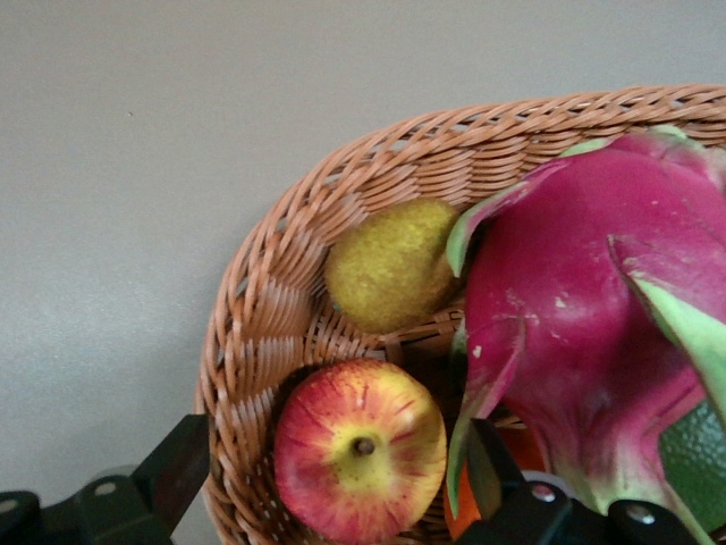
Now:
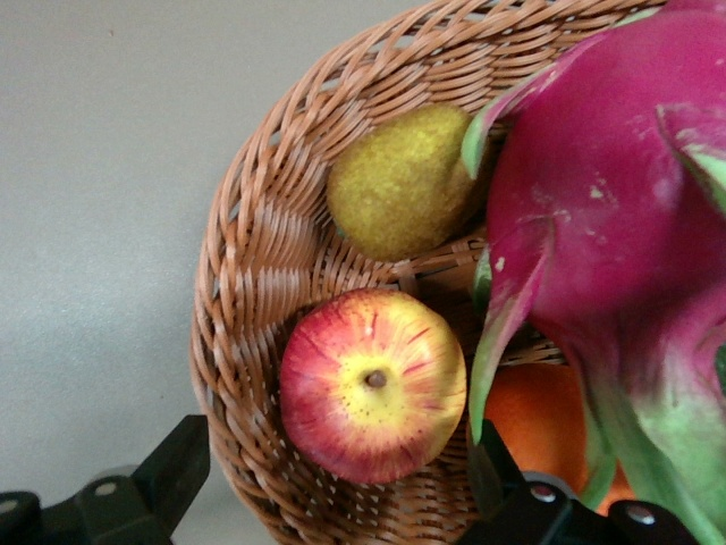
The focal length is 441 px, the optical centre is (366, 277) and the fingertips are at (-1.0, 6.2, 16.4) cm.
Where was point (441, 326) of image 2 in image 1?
[425, 397]
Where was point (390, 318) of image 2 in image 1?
[379, 391]
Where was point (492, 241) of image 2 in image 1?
[471, 329]
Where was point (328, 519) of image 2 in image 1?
out of view
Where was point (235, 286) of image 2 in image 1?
[238, 357]
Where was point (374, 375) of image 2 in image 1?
[364, 443]
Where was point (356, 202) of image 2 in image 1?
[353, 284]
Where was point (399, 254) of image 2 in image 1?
[389, 329]
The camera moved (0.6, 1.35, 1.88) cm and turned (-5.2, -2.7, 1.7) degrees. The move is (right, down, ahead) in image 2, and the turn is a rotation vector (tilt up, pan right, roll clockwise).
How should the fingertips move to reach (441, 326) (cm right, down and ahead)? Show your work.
In image 1: (425, 397)
Lens distortion: small
Without the rotation = (425, 397) rotated by (5.2, 2.7, -1.7) degrees = (448, 354)
Disparity in y = 354 - 326 = 28 px
Pixels from centre = 354 - 277 = 77 px
Depth = (focal length * move down - pixels from centre * move ahead) / disparity = (441 * 1.35 - 77 * 1.88) / 28 = (595.35 - 144.76) / 28 = 450.59 / 28 = 16.1 cm
Right of the camera = (x - centre x) * depth / focal length = (441 - 366) * 16.1 / 441 = 2.7 cm
Down from the camera = (y - centre y) * depth / focal length = (326 - 277) * 16.1 / 441 = 1.8 cm
Offset = (right, down, depth) - fingertips = (2.7, 1.8, 16.1) - (-1.0, 6.2, 16.4) = (3.7, -4.4, -0.3) cm
Between the fingers? no
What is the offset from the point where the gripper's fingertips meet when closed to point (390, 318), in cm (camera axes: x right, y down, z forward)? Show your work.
In image 1: (379, 391)
Lens distortion: small
Without the rotation = (379, 391) rotated by (5.2, 2.7, -1.7) degrees = (402, 349)
Disparity in y = 349 - 318 = 31 px
Pixels from centre = 349 - 277 = 72 px
Depth = (focal length * move down - pixels from centre * move ahead) / disparity = (441 * 1.35 - 72 * 1.88) / 31 = (595.35 - 135.36) / 31 = 459.99 / 31 = 14.8 cm
Right of the camera = (x - centre x) * depth / focal length = (390 - 366) * 14.8 / 441 = 0.8 cm
Down from the camera = (y - centre y) * depth / focal length = (318 - 277) * 14.8 / 441 = 1.4 cm
Offset = (right, down, depth) - fingertips = (0.8, 1.4, 14.8) - (-1.0, 6.2, 16.4) = (1.8, -4.8, -1.6) cm
Between the fingers? no
